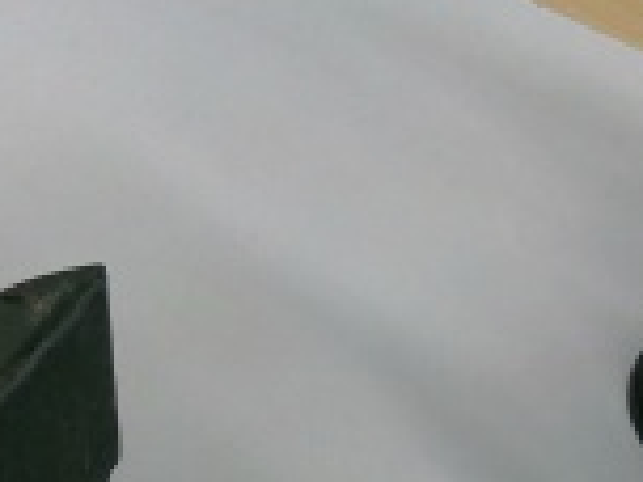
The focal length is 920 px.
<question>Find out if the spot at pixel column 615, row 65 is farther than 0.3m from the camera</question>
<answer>yes</answer>
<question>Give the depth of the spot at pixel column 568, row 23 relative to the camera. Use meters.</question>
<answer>roughly 0.466m</answer>
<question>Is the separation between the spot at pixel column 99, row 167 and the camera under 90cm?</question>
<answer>yes</answer>
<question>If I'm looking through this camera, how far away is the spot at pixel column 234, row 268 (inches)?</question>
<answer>roughly 12.8in</answer>
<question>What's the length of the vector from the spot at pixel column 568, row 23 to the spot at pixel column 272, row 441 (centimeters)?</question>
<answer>roughly 29.6cm</answer>
